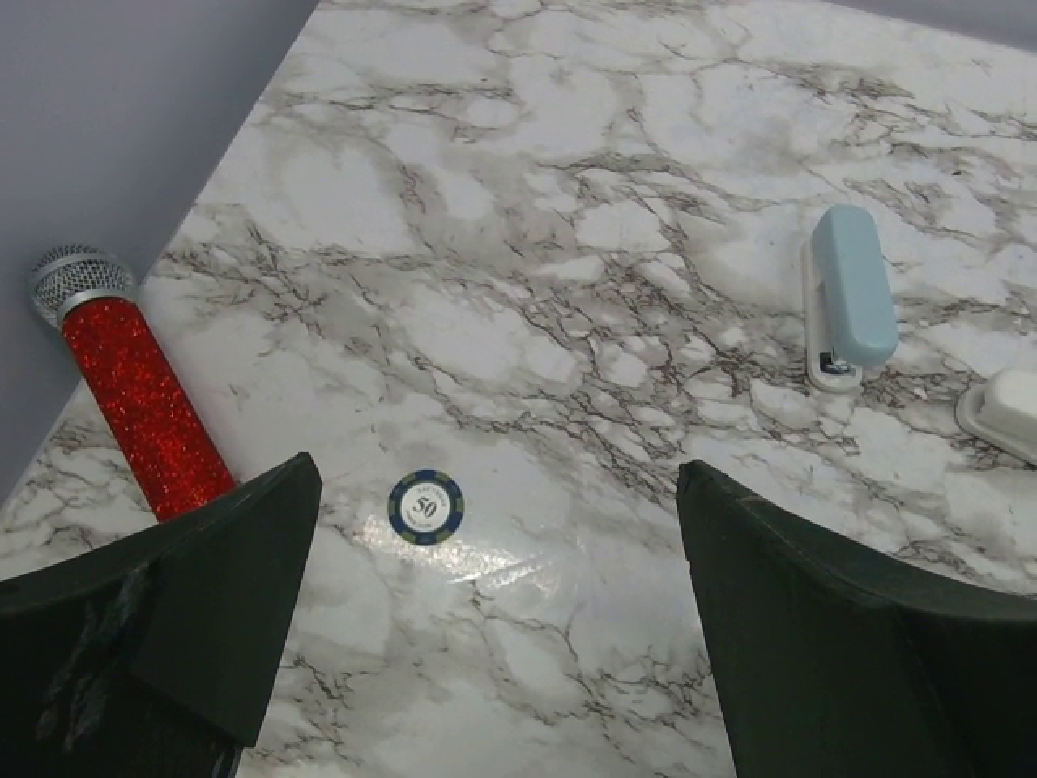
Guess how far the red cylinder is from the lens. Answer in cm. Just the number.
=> 31.0
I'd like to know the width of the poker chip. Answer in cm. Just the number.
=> 4.0
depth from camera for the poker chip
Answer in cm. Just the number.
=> 33.7
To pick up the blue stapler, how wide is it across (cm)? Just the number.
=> 5.0
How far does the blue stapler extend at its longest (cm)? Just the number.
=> 10.5
